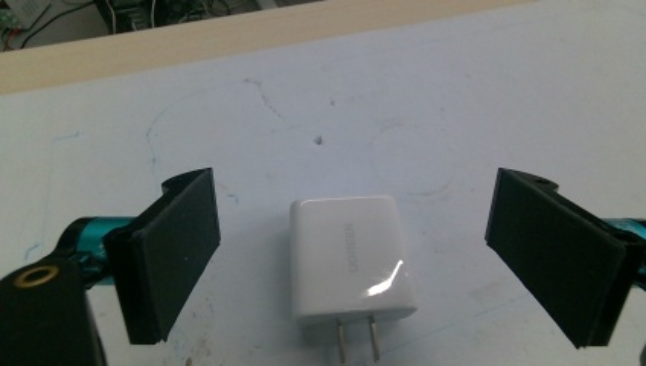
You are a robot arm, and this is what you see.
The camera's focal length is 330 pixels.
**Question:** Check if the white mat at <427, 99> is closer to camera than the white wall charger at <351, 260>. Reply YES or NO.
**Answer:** NO

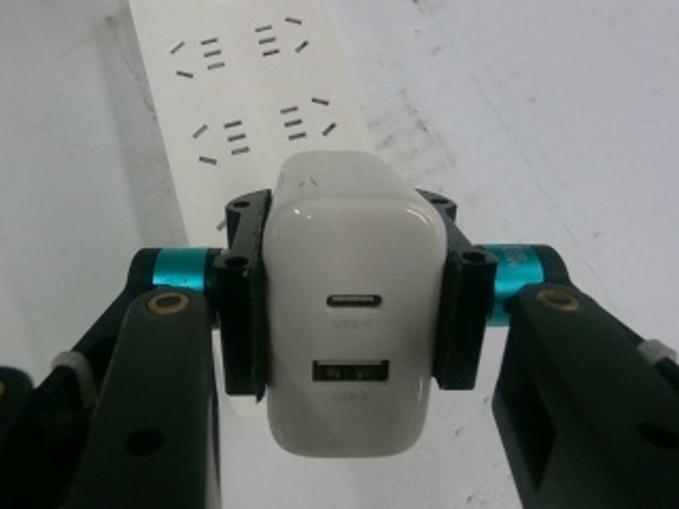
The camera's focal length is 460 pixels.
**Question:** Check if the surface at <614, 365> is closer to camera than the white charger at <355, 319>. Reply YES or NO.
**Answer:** YES

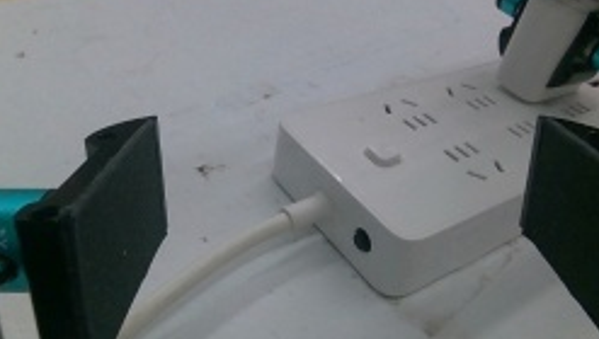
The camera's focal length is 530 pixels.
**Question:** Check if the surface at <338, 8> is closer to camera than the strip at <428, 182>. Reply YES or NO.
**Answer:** NO

